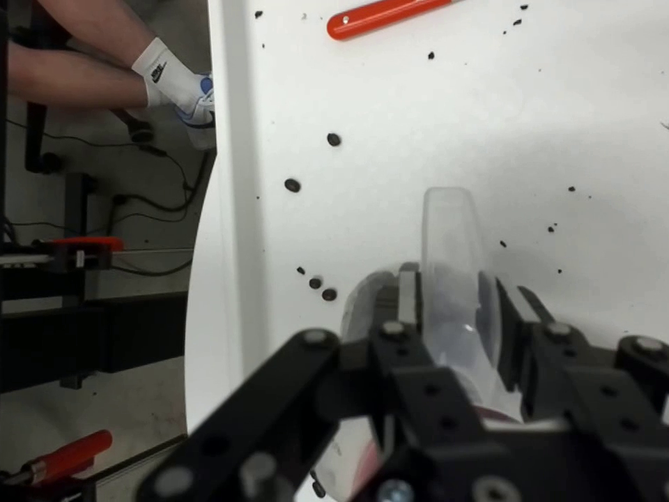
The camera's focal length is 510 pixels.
Query: What depth does the camera see the handle at (x=448, y=231) at in mm? Format: JSON
Result: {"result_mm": 187}
Query: Could you estimate how far pixel (x=21, y=187) is from the camera in mm? Format: JSON
Result: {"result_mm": 1767}
Query: Based on this photo, what's the distance between pixel (x=21, y=187) and the handle at (x=448, y=231) in mm? Format: JSON
Result: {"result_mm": 1934}
Query: Do you think pixel (x=82, y=204) or pixel (x=76, y=482) is closer to the camera? Format: JSON
Result: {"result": "pixel (x=76, y=482)"}
Query: i need the depth for pixel (x=116, y=326)
In mm, please. Format: JSON
Result: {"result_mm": 564}
Query: Give me the depth of pixel (x=468, y=120). In mm, please. Format: JSON
Result: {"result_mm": 321}
